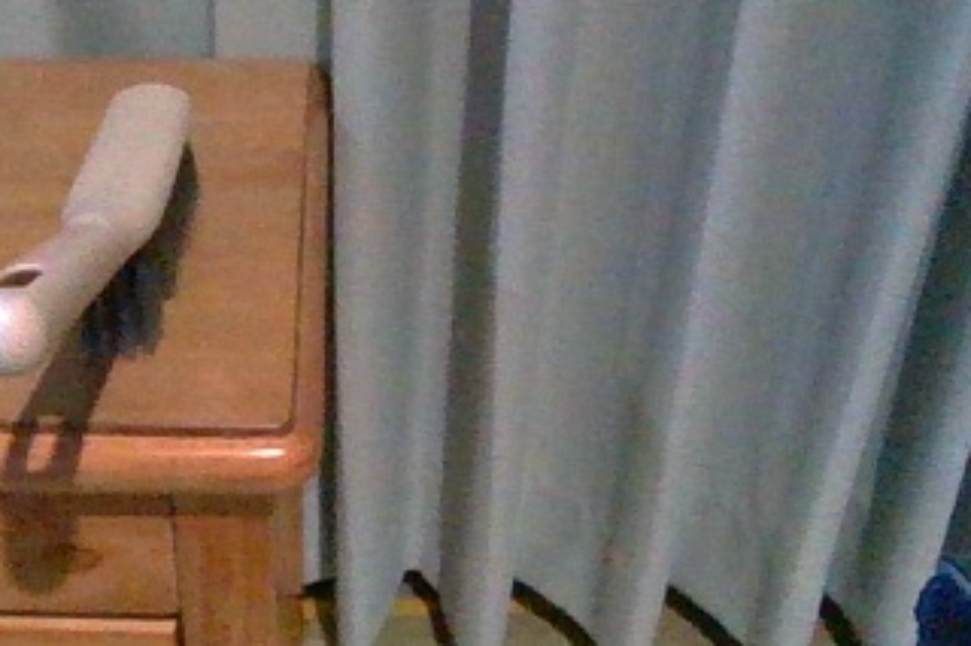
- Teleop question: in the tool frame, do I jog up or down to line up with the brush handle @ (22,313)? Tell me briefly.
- It's down in the gripper's frame.
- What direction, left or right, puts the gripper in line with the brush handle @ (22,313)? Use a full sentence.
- To center on the brush handle @ (22,313), the arm must translate left.
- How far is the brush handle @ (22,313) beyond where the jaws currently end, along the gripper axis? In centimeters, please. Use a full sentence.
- The approach depth from the fingertips to the brush handle @ (22,313) is about 20.0 centimeters.
